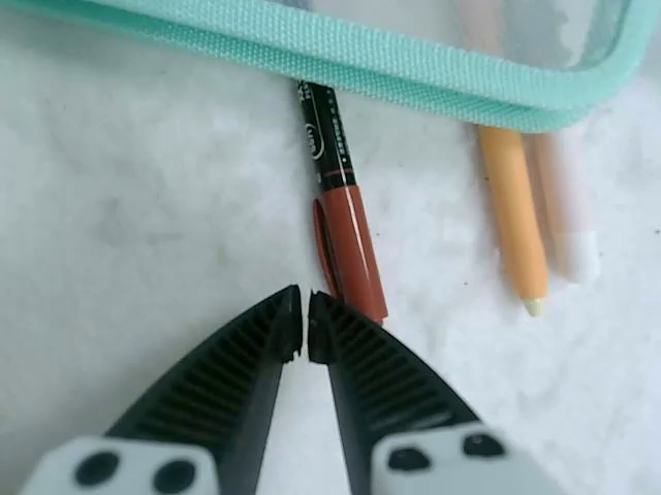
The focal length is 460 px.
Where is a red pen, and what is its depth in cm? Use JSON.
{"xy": [349, 232], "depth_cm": 16.1}
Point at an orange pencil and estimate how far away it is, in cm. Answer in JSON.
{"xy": [512, 222], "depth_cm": 17.6}
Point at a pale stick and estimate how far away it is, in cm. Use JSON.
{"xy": [566, 222], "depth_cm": 18.2}
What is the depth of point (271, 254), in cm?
16.4
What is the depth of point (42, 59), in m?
0.155
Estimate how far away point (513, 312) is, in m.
0.186
